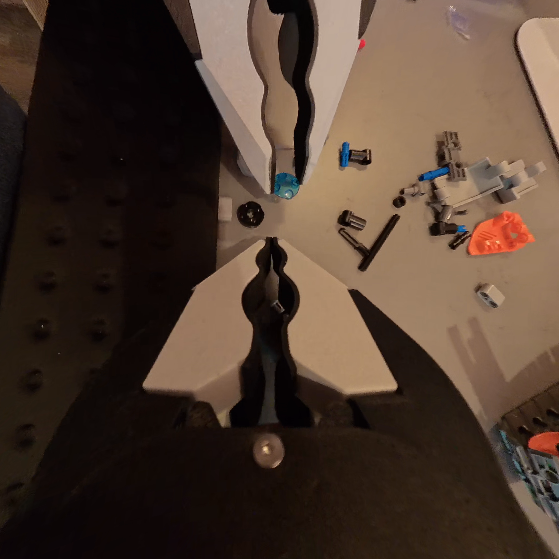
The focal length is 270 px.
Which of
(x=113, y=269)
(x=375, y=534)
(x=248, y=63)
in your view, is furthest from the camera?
(x=113, y=269)

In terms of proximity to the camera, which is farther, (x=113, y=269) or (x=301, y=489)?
(x=113, y=269)

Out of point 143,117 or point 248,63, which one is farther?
point 143,117

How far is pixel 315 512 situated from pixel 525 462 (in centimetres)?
17.4

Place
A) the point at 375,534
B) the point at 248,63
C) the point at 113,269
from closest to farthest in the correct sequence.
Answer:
the point at 375,534 < the point at 248,63 < the point at 113,269

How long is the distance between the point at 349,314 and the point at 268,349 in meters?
0.080

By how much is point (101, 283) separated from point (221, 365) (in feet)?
0.298

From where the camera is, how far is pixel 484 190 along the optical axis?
7.54 inches

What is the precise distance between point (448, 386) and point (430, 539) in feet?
0.110

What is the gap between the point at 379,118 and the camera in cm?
19.0

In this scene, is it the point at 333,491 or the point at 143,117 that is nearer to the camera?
the point at 333,491

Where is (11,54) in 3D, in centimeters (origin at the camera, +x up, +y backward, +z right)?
(105.6, -115.5, -125.7)

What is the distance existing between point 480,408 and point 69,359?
0.752 ft

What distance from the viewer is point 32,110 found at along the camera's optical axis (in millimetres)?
128

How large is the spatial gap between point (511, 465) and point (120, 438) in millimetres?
224

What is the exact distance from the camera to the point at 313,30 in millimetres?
99

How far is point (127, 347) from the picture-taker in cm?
7.3

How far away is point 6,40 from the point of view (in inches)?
45.59

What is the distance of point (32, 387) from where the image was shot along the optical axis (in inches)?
4.51

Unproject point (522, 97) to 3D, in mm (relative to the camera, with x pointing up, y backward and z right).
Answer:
(151, -218, 199)

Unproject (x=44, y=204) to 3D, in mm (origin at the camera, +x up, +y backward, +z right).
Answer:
(37, -124, -114)

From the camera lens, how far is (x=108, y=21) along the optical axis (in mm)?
140

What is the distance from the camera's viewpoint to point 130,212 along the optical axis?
0.131m
